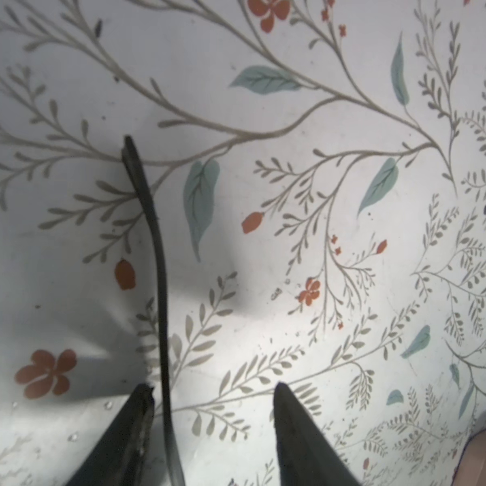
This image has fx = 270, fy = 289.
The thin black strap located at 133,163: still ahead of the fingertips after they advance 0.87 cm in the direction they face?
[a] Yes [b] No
a
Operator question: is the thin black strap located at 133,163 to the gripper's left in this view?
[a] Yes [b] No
a
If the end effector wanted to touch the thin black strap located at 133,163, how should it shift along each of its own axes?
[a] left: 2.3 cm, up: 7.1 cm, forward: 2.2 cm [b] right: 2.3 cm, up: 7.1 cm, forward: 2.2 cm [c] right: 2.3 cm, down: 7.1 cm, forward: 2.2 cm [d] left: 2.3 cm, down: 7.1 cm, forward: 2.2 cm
a
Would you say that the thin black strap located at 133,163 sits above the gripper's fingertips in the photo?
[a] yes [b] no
a
